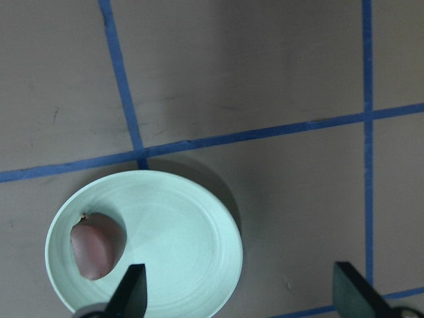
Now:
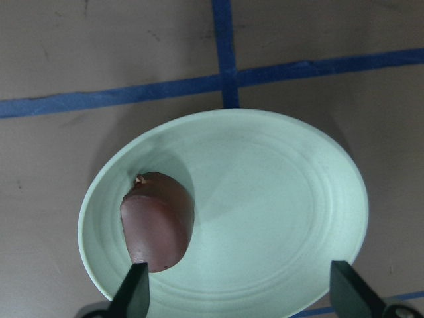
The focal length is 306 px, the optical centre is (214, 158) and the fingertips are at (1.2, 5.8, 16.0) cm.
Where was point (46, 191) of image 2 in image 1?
[28, 228]
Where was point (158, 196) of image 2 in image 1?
[95, 226]
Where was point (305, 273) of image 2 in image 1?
[214, 288]
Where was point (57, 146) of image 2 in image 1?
[36, 198]
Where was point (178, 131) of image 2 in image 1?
[109, 185]
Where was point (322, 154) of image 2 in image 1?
[205, 197]
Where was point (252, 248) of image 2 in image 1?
[173, 268]
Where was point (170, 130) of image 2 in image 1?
[101, 184]
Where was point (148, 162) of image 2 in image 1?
[93, 206]
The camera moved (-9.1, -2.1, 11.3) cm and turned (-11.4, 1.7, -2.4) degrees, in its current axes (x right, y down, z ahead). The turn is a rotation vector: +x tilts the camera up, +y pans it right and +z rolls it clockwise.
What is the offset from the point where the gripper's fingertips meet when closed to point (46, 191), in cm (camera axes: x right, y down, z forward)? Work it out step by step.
In image 1: (28, 228)
Lens distortion: small
With the camera's turn undone = (28, 228) rotated by (11.4, -1.7, 2.4) degrees = (18, 159)
Parallax in y = 159 − 191 = -32 px
Pixels from centre = 159 − 158 = 1 px
Depth = (focal length × move down − pixels from centre × move ahead) / parallax = (306 × (-2.1) − 1 × 11.3) / (-32) = (-642.6 − 11.3) / (-32) = -653.9 / (-32) = 20.4 cm
Right of the camera = (x − centre x) × depth / focal length = (46 − 214) × 20.4 / 306 = -11.2 cm
Down from the camera = (y − centre y) × depth / focal length = (191 − 158) × 20.4 / 306 = 2.2 cm
Offset = (right, down, depth) − fingertips = (-11.2, 2.2, 20.4) − (1.2, 5.8, 16.0) = (-12.4, -3.6, 4.4) cm
Would closing now pinch that exact spot? no
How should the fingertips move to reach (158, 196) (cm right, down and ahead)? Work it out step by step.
In image 1: (95, 226)
Lens distortion: small
With the camera's turn undone = (95, 226) rotated by (11.4, -1.7, 2.4) degrees = (86, 159)
Parallax in x = 86 − 158 = -72 px
Pixels from centre = 86 − 214 = -128 px
Depth = (focal length × move right − pixels from centre × move ahead) / parallax = (306 × (-9.1) − (-128) × 11.3) / (-72) = (-2784.6 − (-1446.4)) / (-72) = -1338.2 / (-72) = 18.6 cm
Right of the camera = (x − centre x) × depth / focal length = (158 − 214) × 18.6 / 306 = -3.4 cm
Down from the camera = (y − centre y) × depth / focal length = (196 − 158) × 18.6 / 306 = 2.3 cm
Offset = (right, down, depth) − fingertips = (-3.4, 2.3, 18.6) − (1.2, 5.8, 16.0) = (-4.6, -3.5, 2.6) cm
Would closing now pinch that exact spot? no
